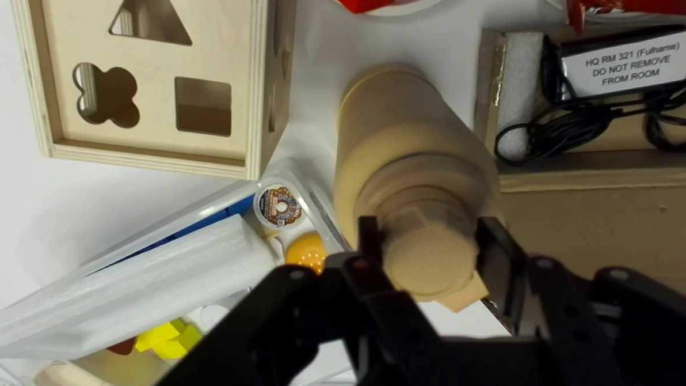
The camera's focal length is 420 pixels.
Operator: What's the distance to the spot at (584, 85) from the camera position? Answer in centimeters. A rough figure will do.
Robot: Roughly 36 cm.
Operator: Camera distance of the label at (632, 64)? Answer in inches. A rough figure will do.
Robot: About 14 in from the camera.
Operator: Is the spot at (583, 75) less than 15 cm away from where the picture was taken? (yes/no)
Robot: no
